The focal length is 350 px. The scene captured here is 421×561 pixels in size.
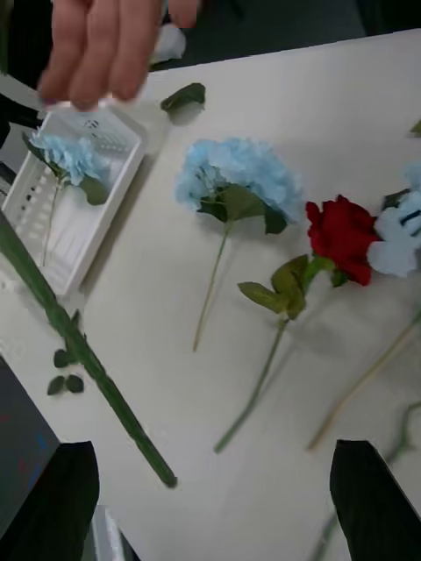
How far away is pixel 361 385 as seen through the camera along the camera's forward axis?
0.329 meters

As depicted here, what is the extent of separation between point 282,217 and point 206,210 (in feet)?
0.385

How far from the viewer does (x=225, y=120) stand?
562mm

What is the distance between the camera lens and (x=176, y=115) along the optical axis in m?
0.649

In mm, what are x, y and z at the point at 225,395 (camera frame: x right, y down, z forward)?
(24, 136, 411)

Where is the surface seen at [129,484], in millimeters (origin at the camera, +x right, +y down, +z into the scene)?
(-102, 271, 456)

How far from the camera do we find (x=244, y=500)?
1.186 ft

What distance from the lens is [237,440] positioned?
0.386m

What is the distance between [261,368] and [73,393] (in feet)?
1.172

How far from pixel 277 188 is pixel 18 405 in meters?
2.266

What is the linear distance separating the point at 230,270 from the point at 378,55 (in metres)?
0.328

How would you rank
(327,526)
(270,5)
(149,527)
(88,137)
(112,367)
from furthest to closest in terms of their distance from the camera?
1. (270,5)
2. (88,137)
3. (112,367)
4. (149,527)
5. (327,526)

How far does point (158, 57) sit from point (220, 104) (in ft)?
6.174

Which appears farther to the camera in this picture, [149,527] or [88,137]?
[88,137]

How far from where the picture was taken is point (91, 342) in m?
0.595

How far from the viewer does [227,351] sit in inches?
16.85

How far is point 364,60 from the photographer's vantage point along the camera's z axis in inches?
17.22

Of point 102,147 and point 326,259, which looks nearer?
point 326,259

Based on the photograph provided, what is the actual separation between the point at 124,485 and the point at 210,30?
2.291 m

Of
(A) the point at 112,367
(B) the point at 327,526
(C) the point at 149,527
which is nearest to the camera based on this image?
(B) the point at 327,526

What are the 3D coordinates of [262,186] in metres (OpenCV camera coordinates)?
(0.064, -0.107, 0.388)

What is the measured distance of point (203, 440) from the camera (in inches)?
16.19

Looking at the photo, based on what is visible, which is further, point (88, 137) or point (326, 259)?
point (88, 137)
